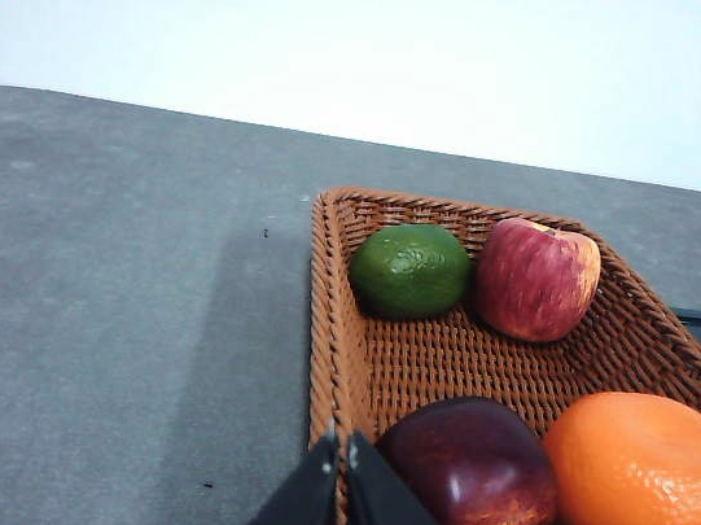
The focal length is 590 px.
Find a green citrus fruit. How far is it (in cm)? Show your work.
Pixel: (408, 271)
Edges: (410, 224), (410, 319)
Apparent size = 319 − 224 = 95 px
Physical size ≈ 5.7 cm
Distance = focal length × physical size ÷ apparent size = 590 × 5.7 ÷ 95 = 35.4 cm
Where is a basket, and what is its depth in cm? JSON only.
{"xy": [328, 351], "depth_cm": 24.1}
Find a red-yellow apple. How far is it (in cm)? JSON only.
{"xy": [537, 278], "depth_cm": 33.3}
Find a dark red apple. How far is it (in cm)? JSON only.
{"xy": [472, 473], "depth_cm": 19.5}
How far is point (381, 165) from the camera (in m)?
0.66
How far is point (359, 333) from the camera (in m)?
0.34
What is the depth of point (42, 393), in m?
0.29
